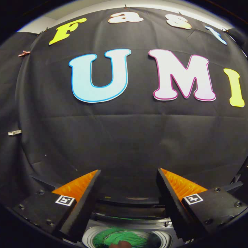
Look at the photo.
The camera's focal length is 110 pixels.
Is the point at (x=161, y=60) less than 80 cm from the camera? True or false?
true
